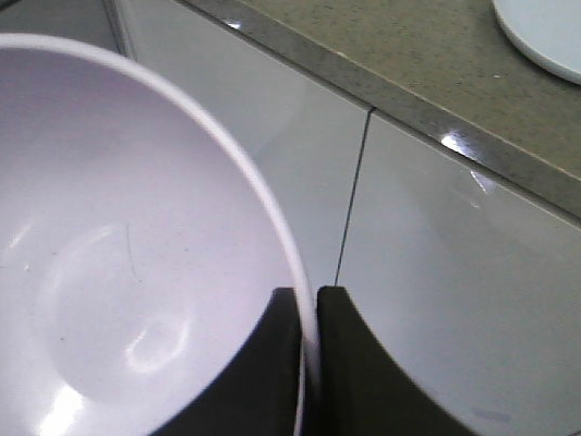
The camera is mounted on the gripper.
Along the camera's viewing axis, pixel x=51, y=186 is 0.165 metres out.
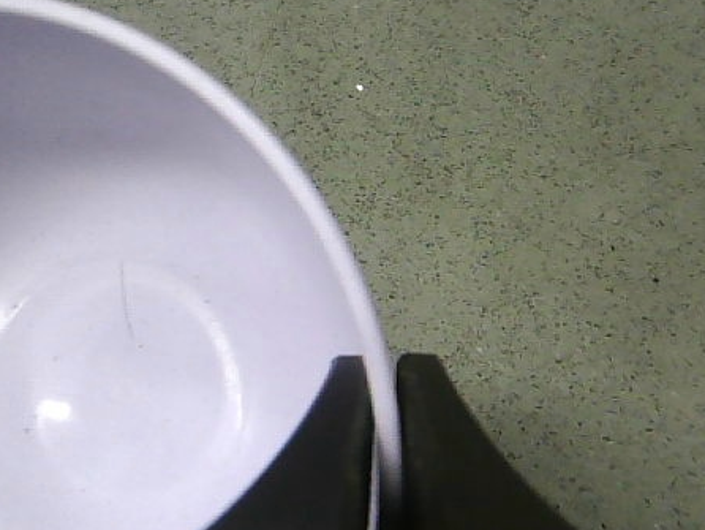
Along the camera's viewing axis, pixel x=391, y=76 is 0.483 metres out.
